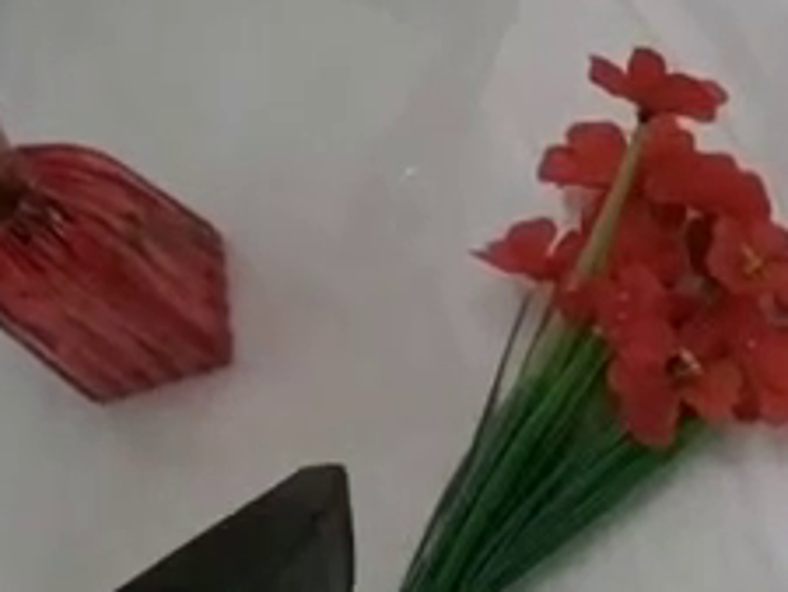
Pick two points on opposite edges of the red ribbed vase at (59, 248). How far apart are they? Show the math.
True size ≈ 5.8 cm
Endpoints: (1, 326), (121, 167)
Size in the image = sqrt((121 - 1)^2 + (326 - 167)^2) = 199 px
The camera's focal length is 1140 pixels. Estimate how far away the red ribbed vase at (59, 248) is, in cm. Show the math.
Distance from the camera = focal length * true size / size in the image = 1140 * 5.8 / 199 = 33.2 cm
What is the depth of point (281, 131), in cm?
40.9
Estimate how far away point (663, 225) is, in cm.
31.1
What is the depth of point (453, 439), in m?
0.341
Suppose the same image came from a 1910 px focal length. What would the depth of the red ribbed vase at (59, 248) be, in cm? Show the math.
Distance from the camera = focal length * true size / size in the image = 1910 * 5.8 / 199 = 55.7 cm
